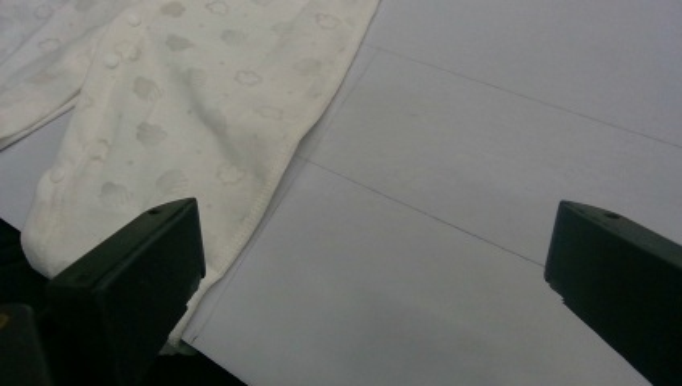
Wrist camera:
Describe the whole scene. A pale, patterned piece of baby clothing lies on a white surface marked with thin dark lines. Two dark gripper fingers reach in from the left and right sides. A dark area shows past the edge of the white surface at the bottom left.
Can you tell if pixel column 240, row 174 is closer to the camera than pixel column 364, row 330? (yes/no) No.
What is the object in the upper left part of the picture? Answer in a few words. A pale patterned baby garment
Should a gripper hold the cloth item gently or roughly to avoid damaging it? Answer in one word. Gently
What is the depth value of the point at column 184, row 121, in centimetres? About 20.9 cm.
